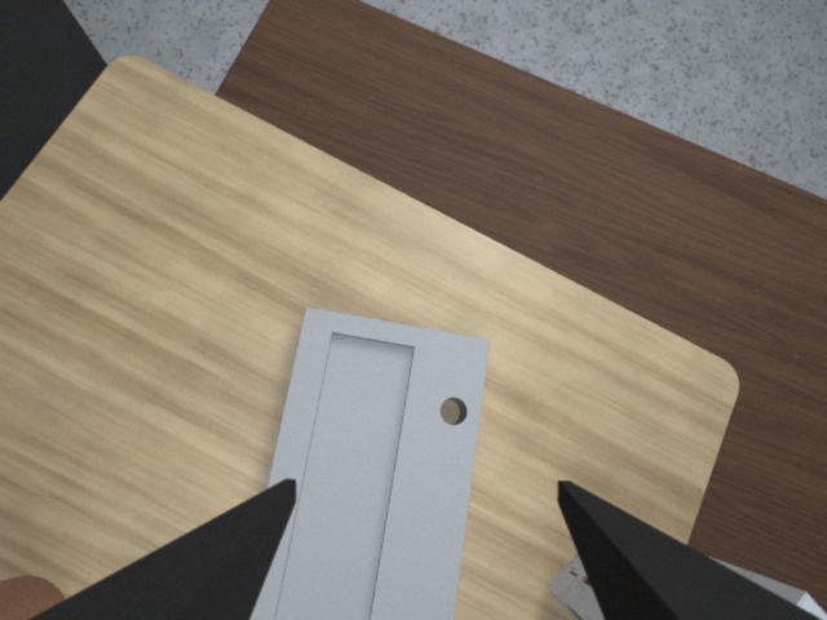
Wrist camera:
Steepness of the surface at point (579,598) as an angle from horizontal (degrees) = 90
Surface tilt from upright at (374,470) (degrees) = 90
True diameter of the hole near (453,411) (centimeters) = 1.7
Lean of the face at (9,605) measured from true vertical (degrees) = 6
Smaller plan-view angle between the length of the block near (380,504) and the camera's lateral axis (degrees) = 81
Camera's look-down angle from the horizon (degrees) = 76
